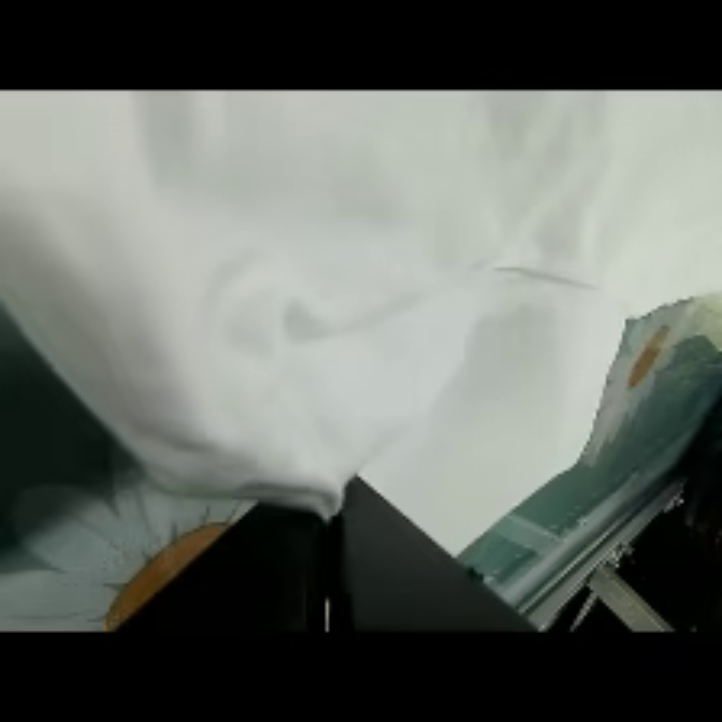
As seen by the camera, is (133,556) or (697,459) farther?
(697,459)

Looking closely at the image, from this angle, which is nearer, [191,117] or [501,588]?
[191,117]

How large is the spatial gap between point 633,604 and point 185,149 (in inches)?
21.66

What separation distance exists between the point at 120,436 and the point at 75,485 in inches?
0.43

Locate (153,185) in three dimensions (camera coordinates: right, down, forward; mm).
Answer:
(-29, -29, 120)

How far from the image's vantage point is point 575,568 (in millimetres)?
560

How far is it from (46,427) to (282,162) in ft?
0.204

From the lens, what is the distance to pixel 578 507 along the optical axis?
48.3 cm

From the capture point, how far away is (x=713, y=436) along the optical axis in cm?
71.8

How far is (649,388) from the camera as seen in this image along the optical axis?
460 mm

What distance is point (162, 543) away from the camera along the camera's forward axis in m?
0.159

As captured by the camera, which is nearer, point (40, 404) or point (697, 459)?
point (40, 404)

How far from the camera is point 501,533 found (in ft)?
1.238

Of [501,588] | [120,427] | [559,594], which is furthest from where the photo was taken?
[559,594]

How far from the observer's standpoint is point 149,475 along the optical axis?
0.147 m

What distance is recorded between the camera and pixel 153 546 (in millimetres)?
158

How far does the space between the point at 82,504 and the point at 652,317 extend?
316 mm

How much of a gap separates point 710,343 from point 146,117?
1.629ft

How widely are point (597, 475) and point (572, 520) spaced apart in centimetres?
3.4

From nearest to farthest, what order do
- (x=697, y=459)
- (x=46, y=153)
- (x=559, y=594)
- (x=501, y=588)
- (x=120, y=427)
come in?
(x=46, y=153) → (x=120, y=427) → (x=501, y=588) → (x=559, y=594) → (x=697, y=459)

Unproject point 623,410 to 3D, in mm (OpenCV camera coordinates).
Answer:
(163, 22, 440)

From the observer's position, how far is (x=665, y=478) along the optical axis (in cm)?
69.3

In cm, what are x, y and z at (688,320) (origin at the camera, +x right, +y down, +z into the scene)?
(19.9, -3.0, 43.8)
